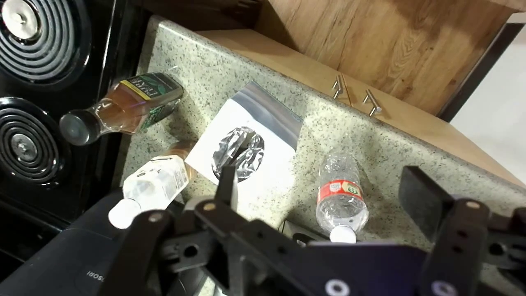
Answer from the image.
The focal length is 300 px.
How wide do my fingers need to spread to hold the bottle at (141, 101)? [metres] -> ~0.066 meters
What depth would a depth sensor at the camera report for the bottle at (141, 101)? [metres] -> ~0.424 meters
